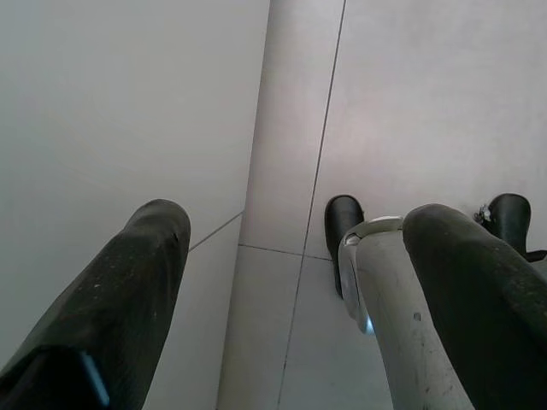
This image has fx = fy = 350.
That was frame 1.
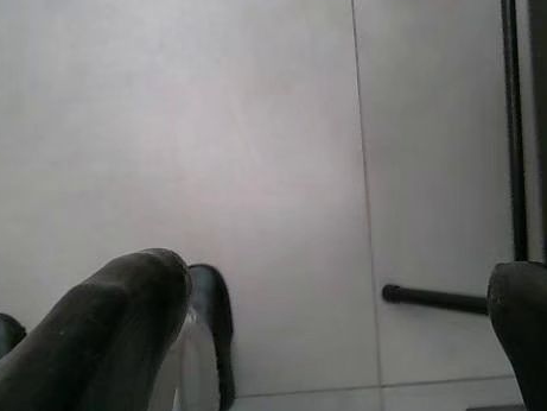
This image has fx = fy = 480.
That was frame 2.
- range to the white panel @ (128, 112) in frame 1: 203 mm
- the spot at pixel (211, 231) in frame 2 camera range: 624 mm
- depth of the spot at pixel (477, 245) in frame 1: 74 mm
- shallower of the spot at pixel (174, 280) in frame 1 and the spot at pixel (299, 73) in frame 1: The spot at pixel (174, 280) in frame 1
